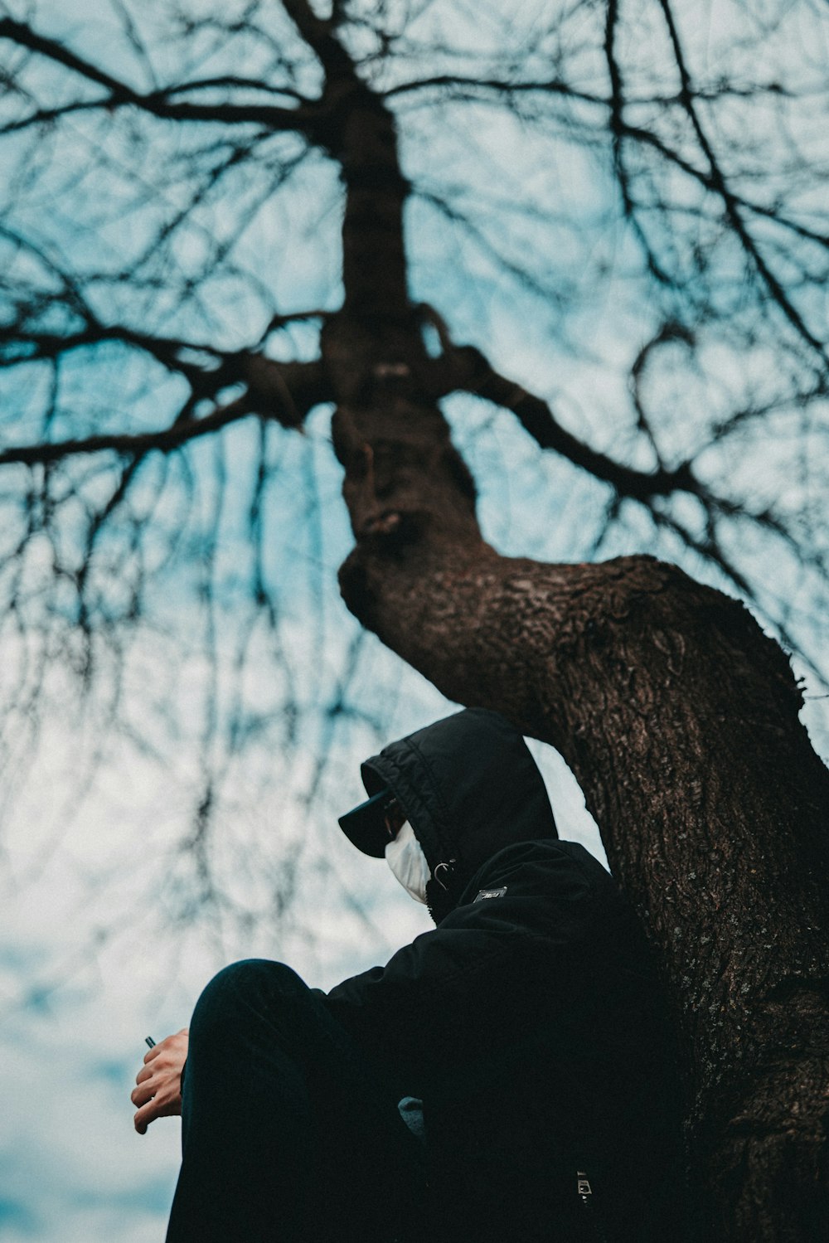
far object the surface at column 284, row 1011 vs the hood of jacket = hood of jacket
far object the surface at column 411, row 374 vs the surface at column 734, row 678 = surface at column 411, row 374
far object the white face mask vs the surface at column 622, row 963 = white face mask
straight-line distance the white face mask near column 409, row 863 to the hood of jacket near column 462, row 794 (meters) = 0.2
